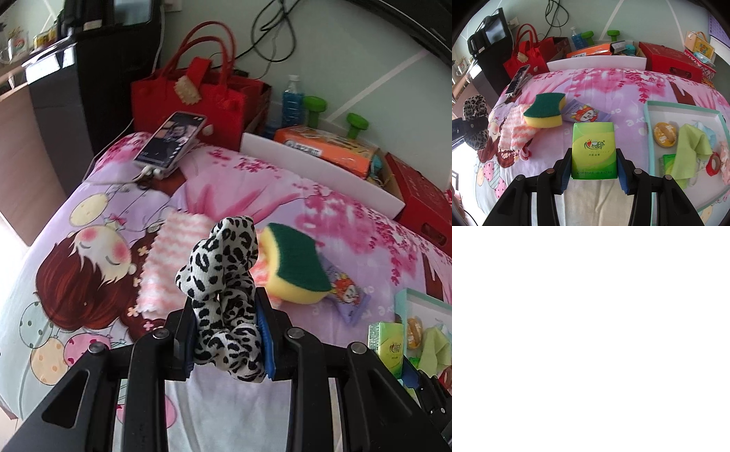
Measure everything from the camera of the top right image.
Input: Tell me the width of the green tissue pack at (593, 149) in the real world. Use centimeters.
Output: 4.4cm
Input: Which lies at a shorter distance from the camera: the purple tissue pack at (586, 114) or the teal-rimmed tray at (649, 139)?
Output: The teal-rimmed tray
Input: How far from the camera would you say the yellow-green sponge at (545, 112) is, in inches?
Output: 6.9in
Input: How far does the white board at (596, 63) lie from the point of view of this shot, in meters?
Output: 0.358m
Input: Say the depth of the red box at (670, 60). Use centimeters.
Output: 31.2cm
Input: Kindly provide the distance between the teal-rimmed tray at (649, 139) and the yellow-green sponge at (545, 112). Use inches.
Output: 7.5in
